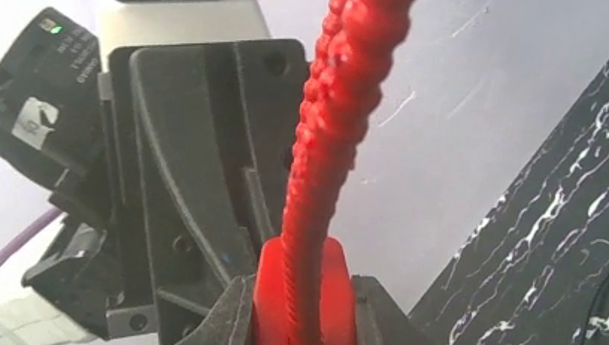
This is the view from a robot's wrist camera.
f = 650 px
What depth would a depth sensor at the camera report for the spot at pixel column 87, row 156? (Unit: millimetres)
276 mm
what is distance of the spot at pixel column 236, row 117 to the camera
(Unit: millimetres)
213 mm
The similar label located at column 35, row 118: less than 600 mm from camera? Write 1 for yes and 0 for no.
1
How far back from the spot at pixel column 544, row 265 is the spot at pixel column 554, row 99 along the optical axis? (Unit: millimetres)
164 mm
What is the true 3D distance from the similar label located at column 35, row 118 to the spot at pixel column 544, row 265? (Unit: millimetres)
478 mm
